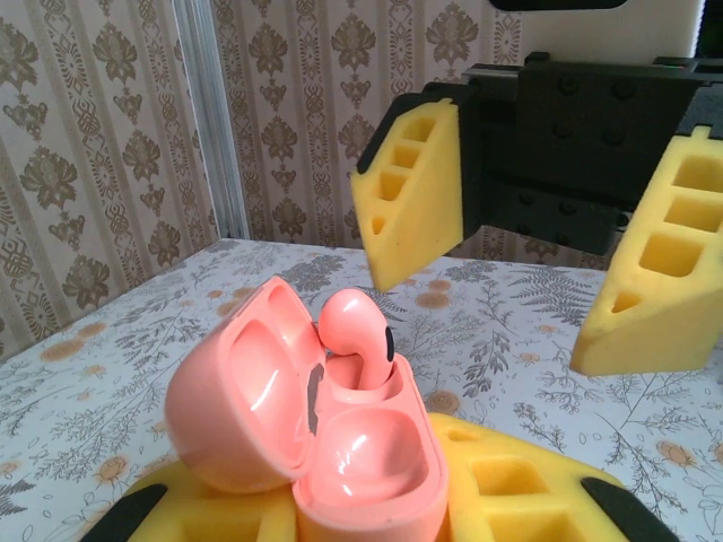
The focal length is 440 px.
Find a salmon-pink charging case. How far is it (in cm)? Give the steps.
Position in the image: (267, 414)
Opposite edges: (194, 349), (445, 510)
Apparent size = sqrt((445 - 194)^2 + (510 - 349)^2) = 298 px
True size: about 4.1 cm
Distance from the camera = focal length * true size / apparent size = 440 * 4.1 / 298 = 6.1 cm
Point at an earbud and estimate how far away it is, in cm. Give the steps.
Position in the image: (353, 324)
Opposite edges: (329, 300), (390, 372)
Apparent size = sqrt((390 - 329)^2 + (372 - 300)^2) = 94 px
True size: about 2.1 cm
Distance from the camera = focal length * true size / apparent size = 440 * 2.1 / 94 = 9.8 cm
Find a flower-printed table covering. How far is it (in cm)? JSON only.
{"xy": [486, 330], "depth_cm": 46.0}
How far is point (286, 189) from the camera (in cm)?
76.7
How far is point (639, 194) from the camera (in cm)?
14.6
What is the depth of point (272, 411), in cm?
6.8
